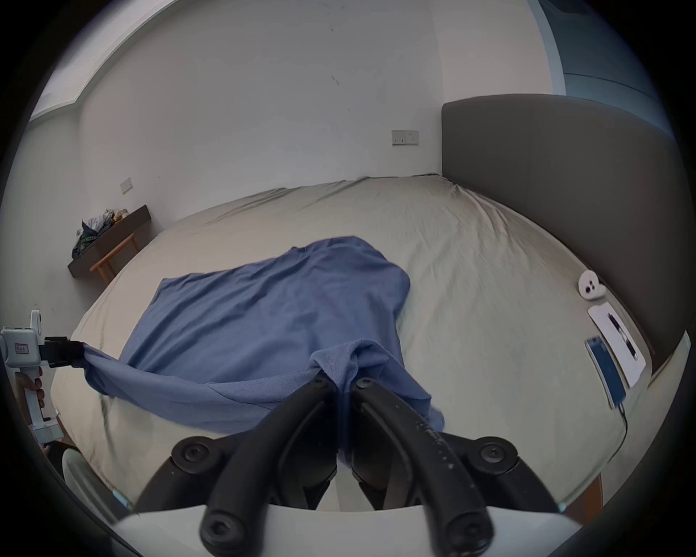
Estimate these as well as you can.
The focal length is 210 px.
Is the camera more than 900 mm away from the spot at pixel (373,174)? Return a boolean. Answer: true
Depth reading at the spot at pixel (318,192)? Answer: 1007 mm
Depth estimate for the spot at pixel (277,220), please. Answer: 738 mm
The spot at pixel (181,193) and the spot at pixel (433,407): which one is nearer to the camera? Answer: the spot at pixel (433,407)
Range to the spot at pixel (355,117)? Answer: 971 mm
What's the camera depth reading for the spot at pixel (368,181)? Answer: 1100 mm
